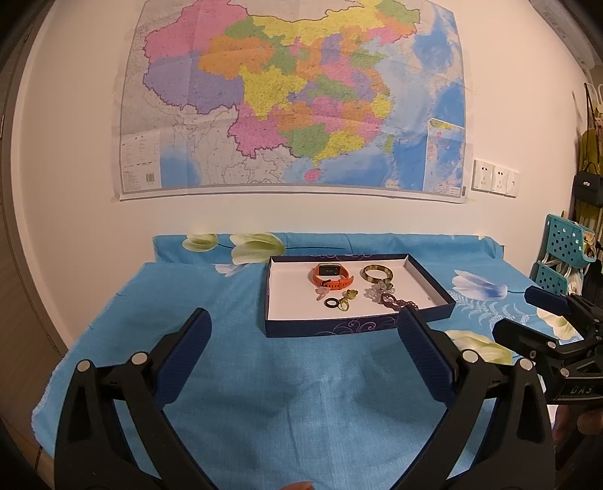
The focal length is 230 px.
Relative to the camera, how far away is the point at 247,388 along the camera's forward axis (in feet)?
0.691

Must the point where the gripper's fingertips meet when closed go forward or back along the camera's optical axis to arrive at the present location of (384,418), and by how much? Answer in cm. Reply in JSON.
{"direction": "forward", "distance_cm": 4.4}

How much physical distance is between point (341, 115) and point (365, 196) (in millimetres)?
189

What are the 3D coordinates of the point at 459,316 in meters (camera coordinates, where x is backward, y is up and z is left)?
(-0.316, -0.125, -0.266)

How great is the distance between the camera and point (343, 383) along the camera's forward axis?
223mm

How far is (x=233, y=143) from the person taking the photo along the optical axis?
0.448 metres

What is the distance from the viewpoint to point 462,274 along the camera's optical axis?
1.437ft

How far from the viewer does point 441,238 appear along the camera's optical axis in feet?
1.791

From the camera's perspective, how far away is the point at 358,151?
18.50 inches

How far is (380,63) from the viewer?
38.9 centimetres

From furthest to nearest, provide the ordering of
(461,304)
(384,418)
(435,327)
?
(461,304), (435,327), (384,418)

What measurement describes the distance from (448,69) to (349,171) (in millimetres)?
420

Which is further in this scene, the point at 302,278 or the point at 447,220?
the point at 447,220

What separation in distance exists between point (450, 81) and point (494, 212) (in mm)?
419

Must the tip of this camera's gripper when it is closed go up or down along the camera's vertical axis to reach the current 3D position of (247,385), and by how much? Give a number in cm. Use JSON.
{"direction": "down", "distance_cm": 12.2}

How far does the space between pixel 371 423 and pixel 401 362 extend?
9.7 centimetres

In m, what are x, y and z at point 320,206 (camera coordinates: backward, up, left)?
(-0.514, 0.081, -0.039)

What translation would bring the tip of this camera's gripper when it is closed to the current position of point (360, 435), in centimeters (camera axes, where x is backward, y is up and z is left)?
(-2.9, -14.9, -5.5)

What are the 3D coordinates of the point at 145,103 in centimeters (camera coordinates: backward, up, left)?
(-38.3, 33.5, 37.9)

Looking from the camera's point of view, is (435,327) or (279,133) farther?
(279,133)

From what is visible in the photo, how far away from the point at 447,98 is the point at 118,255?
1002 millimetres

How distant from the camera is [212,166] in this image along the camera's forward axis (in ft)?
1.515

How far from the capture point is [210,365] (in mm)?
233

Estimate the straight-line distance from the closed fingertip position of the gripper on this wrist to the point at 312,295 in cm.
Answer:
25.7

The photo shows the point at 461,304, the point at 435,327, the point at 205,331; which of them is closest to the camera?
the point at 205,331

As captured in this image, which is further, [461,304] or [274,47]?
[274,47]

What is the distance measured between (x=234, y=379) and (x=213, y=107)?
499 millimetres
